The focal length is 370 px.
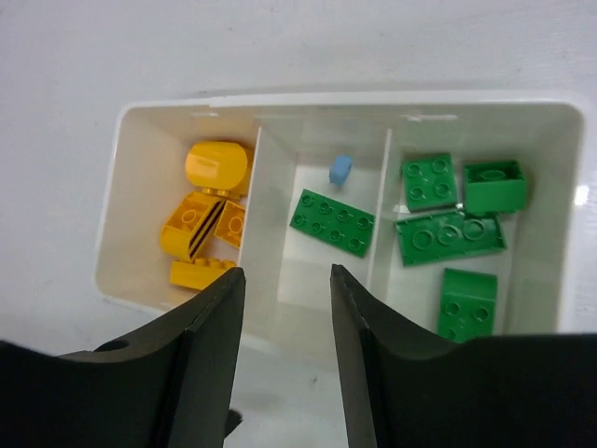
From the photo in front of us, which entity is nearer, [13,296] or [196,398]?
[196,398]

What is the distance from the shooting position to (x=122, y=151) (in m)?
0.267

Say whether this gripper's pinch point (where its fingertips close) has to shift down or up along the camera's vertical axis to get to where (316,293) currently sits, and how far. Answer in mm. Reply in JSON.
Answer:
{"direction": "down", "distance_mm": 32}

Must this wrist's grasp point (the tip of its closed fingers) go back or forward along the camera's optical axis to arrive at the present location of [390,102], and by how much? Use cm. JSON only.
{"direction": "forward", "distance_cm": 3.4}

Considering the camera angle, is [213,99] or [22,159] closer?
[213,99]

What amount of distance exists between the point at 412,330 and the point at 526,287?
0.153m

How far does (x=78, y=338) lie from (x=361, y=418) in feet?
1.357

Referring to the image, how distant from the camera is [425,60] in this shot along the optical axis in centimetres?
27.1

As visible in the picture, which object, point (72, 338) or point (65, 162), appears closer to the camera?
point (72, 338)

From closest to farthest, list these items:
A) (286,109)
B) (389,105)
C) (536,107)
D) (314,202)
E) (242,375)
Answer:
(536,107) < (389,105) < (286,109) < (314,202) < (242,375)

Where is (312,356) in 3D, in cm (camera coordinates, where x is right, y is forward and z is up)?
(0.7, 19.0, -6.7)

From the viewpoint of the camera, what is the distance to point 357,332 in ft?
0.269

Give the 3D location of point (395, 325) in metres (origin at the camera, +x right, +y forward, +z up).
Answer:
(0.022, 0.086, -0.023)

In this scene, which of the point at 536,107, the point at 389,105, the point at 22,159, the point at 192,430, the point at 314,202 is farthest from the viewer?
the point at 22,159

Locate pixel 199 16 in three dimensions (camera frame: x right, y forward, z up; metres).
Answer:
(-0.101, 0.365, 0.210)

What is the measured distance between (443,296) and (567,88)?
0.509 feet

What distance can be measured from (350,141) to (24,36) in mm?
508

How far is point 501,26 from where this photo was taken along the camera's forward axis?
252mm

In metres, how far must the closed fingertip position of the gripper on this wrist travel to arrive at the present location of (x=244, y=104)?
0.119

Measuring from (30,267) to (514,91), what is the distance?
0.514m

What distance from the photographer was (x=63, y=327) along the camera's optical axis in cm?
40.4

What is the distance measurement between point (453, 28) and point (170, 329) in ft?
0.930

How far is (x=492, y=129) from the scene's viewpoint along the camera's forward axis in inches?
7.47

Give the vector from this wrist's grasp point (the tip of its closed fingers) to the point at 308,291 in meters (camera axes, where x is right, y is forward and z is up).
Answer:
(0.011, 0.138, -0.031)

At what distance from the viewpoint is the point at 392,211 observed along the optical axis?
0.781ft

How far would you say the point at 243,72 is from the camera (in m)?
0.336

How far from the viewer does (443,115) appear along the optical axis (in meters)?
0.185
